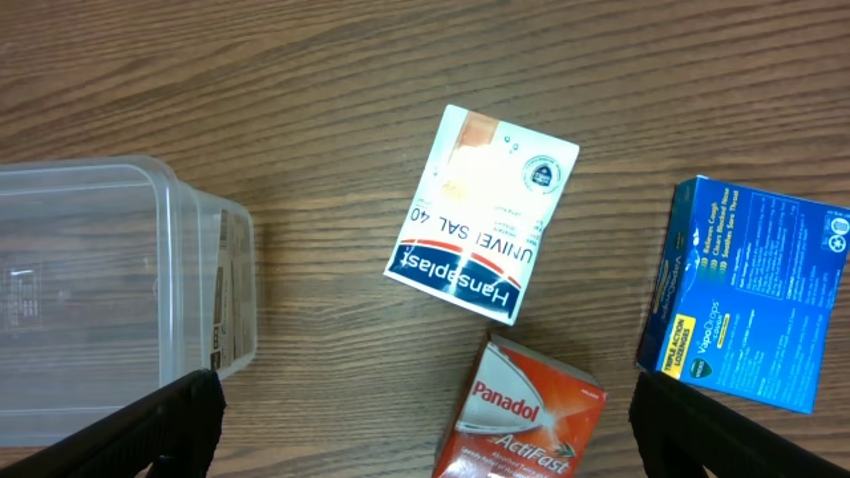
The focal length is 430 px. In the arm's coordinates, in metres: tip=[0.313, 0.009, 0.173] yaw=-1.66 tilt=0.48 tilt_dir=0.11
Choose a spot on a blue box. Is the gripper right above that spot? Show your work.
Blue box: at (753, 259)
Going straight down, the gripper lands at: (452, 304)
Error right in the image ≈ 0.163 m
Error up in the image ≈ 0.030 m
Image right, in the arm's axes = (cos(yaw), sin(yaw)) = (cos(-1.66), sin(-1.66)) = (-0.089, -0.996)
Image up, in the arm's axes = (-sin(yaw), cos(yaw)) = (0.996, -0.089)
Move = error right · image right + error up · image up = 0.163 · (-0.089, -0.996) + 0.030 · (0.996, -0.089) = (0.015, -0.165) m
Target = tip + move = (0.313, 0.009) + (0.015, -0.165) = (0.328, -0.156) m
Distance to move = √(0.015² + (-0.165)²) = 0.166 m
Lined up (within 0.02 m)? 0.166 ≥ 0.02, so no
